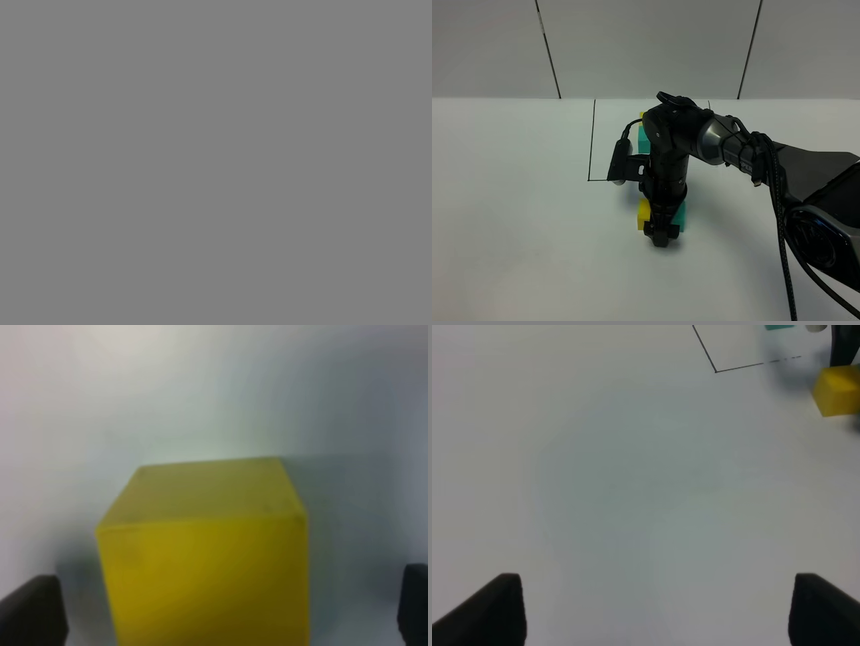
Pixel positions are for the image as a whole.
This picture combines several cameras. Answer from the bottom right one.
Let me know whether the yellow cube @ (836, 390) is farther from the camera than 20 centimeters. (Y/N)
Y.

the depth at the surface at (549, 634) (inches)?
12.8 inches.

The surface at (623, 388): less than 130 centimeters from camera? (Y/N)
Y.

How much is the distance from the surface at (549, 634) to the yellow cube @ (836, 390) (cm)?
39.7 centimeters.

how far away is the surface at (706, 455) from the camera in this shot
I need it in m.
0.451 meters.

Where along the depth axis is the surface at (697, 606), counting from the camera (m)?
0.341 meters.

